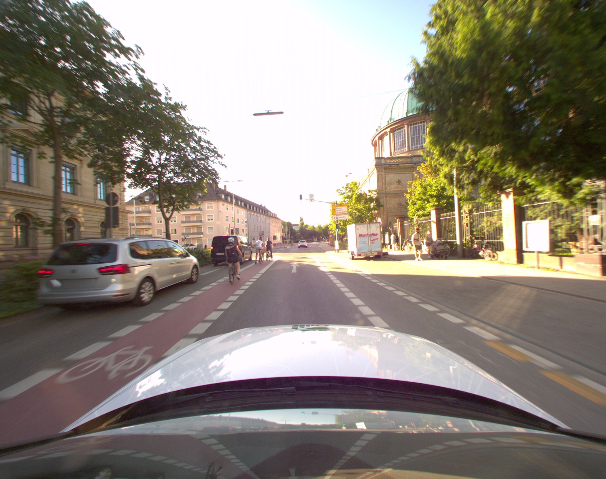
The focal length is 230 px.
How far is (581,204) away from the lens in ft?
24.7

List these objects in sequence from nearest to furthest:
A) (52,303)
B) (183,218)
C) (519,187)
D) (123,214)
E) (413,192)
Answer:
1. (52,303)
2. (519,187)
3. (413,192)
4. (123,214)
5. (183,218)

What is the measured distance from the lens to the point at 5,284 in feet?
20.8

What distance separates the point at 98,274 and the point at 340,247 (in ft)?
71.0

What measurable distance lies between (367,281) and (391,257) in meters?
8.48

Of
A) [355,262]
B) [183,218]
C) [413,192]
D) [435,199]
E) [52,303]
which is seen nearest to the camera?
[52,303]

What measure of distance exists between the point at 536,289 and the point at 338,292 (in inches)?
207

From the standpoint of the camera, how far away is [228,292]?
6.85 meters

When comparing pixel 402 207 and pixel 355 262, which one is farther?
pixel 402 207

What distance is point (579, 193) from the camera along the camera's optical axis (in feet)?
24.3

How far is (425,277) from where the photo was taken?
28.3ft

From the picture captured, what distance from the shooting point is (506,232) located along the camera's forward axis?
1013 cm

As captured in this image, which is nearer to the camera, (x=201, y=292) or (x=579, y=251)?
(x=201, y=292)

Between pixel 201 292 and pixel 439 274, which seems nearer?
pixel 201 292

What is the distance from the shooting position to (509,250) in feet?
32.9

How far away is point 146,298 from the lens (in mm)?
5682

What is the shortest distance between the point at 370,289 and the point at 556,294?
4.38 meters

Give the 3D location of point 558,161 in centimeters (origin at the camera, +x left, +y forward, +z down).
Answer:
(-844, 761, -255)

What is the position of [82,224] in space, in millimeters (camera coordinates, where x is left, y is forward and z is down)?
(20823, 21047, -1244)

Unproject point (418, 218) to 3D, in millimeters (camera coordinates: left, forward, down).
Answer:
(-8925, 18259, -1543)

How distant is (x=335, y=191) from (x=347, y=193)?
1635mm

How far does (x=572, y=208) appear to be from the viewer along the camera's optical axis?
26.4 ft

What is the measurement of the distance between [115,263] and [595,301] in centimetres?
1043
